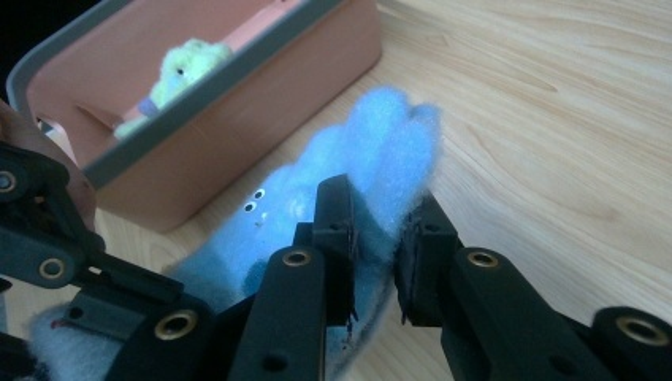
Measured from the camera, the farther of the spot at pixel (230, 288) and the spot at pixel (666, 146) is the spot at pixel (666, 146).
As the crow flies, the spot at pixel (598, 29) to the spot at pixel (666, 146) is 10.6 centimeters.
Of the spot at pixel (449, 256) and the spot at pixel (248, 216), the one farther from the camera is the spot at pixel (248, 216).
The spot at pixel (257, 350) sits 4.9 centimeters from the camera.
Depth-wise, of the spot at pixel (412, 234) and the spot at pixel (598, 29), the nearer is the spot at pixel (412, 234).
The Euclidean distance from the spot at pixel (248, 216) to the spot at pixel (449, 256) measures 6.5 centimeters.
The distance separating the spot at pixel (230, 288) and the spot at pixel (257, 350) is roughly 5.1 centimeters.
